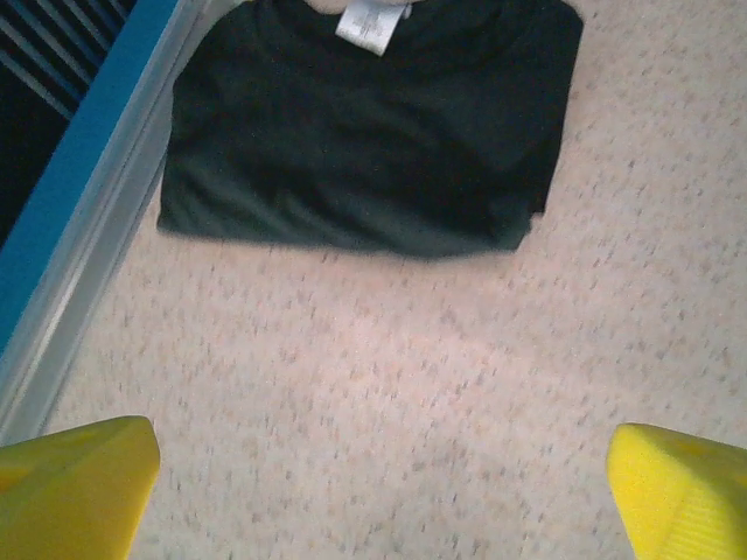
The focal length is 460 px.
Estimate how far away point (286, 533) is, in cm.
22.6
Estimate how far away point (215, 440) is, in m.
0.248
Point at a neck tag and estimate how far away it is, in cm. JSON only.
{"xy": [374, 20], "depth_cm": 25.8}
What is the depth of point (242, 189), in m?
0.263
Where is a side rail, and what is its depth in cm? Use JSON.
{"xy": [83, 233], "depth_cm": 31.3}
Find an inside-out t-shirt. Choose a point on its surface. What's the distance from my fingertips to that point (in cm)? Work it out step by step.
Where the fingertips would meet: pixel (379, 446), depth ≈ 9.3 cm
Inside-out t-shirt: pixel (362, 141), depth ≈ 25.7 cm
Forward = object depth - fingertip depth = 25.7 - 9.3 = 16.4 cm
Right of the fingertips ≈ -0.8 cm
Down from the fingertips ≈ -11.2 cm
Distance = √(forward² + right² + down²) = √(16.4² + (-0.8)² + (-11.2)²) = 19.9 cm
